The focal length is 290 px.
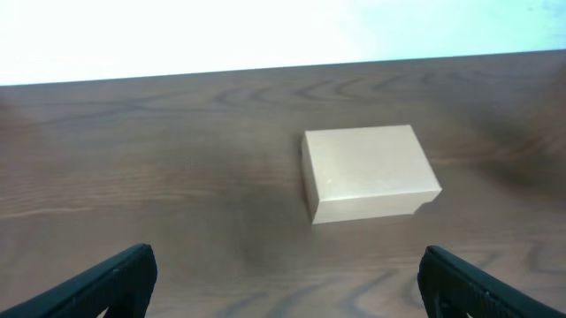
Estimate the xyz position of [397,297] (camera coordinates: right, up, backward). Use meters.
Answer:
(0.177, -0.218, -0.449)

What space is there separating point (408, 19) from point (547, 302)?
0.64 metres

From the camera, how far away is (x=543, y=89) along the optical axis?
2.443 ft

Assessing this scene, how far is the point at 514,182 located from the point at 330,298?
452 millimetres

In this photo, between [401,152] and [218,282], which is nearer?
[218,282]

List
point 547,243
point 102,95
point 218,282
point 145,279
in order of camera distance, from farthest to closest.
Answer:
point 102,95
point 547,243
point 218,282
point 145,279

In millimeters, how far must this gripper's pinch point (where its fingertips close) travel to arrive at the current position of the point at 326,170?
363

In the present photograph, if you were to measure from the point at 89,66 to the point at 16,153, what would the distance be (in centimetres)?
24.4

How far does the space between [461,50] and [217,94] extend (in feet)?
2.26

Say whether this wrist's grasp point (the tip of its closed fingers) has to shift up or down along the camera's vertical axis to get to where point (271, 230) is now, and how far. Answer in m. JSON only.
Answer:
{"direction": "down", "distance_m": 0.090}

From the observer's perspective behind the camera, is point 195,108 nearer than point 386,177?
No

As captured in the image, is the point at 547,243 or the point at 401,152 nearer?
the point at 401,152

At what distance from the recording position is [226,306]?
431 millimetres

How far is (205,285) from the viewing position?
1.459 feet

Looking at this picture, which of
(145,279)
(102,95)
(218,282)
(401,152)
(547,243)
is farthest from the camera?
(102,95)

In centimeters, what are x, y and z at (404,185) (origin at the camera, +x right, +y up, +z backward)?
(18.5, -4.0, -44.5)

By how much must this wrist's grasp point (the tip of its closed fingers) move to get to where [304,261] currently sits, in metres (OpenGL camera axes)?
(0.033, -0.136, -0.377)

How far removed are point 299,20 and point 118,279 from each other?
2.263 ft

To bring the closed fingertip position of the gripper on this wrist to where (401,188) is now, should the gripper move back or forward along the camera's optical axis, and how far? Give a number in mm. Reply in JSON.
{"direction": "forward", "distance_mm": 347}

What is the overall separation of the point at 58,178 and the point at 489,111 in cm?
94.6

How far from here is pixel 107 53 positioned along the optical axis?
0.65 m

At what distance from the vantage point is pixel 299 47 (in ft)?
2.36

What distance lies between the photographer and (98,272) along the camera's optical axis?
0.07 meters

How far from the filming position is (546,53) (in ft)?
2.75

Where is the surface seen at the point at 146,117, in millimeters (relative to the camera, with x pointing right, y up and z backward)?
(-306, 93, -629)

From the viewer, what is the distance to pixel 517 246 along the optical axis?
0.51 m

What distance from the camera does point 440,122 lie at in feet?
2.17
